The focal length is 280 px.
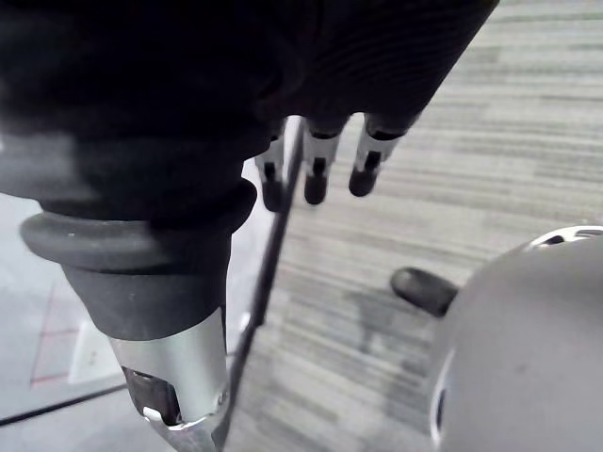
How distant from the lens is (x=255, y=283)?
677 mm

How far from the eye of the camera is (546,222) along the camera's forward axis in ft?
1.60

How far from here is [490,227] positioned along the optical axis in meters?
0.52

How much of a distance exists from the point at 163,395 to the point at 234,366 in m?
0.67

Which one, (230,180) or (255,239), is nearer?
(230,180)

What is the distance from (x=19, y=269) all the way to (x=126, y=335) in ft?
1.09

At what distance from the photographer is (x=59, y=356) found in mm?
346

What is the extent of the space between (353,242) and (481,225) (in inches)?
9.47

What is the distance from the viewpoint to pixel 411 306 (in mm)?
564

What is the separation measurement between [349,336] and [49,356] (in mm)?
494

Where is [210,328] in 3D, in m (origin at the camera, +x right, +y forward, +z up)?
(-0.022, 0.075, -0.024)

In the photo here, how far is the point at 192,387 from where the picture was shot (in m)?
0.08

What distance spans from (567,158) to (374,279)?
391 millimetres

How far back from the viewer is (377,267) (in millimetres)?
604

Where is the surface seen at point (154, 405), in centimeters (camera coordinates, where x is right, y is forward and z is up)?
(-3.7, 7.6, -4.5)

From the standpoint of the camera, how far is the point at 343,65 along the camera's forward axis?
0.214ft

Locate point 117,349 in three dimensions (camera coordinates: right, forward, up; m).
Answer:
(-0.043, 0.071, -0.028)

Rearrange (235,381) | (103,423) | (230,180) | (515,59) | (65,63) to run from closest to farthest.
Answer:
1. (65,63)
2. (230,180)
3. (103,423)
4. (515,59)
5. (235,381)

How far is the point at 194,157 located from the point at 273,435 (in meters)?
0.76

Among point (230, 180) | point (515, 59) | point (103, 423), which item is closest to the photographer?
point (230, 180)

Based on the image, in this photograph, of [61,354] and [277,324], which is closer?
[61,354]

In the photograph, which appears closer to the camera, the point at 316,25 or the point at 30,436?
the point at 316,25

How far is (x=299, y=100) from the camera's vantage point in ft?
0.25
